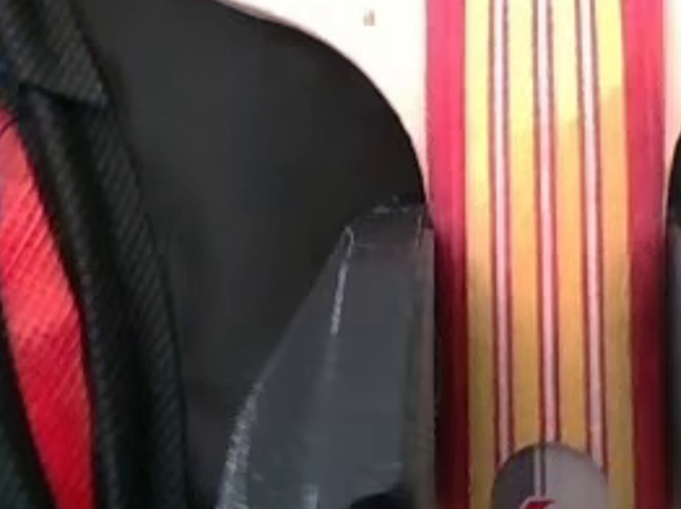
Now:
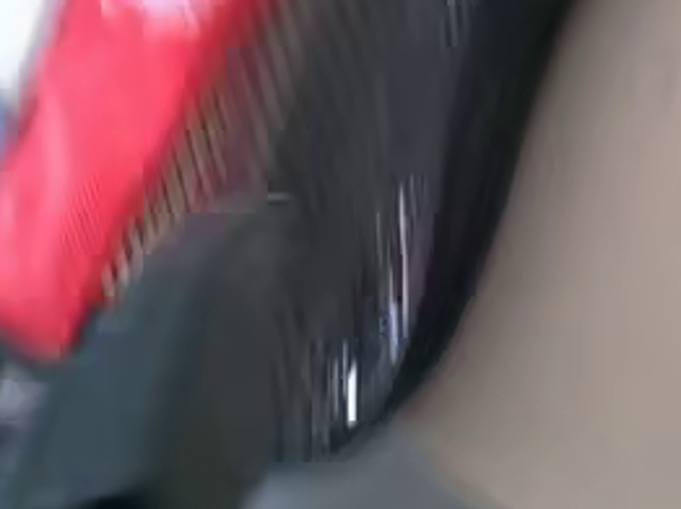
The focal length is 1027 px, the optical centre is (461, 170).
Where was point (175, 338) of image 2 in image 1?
on the gripper
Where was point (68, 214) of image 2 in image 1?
out of view
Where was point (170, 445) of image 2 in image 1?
on the gripper
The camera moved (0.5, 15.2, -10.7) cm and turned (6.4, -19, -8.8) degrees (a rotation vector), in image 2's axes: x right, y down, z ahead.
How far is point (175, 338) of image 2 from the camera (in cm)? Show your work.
In image 1: it moves with the camera, so can't triangulate
Depth ~ 9.5 cm
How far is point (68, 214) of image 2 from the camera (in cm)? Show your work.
In image 1: out of view, so can't triangulate
Depth ~ 18.8 cm
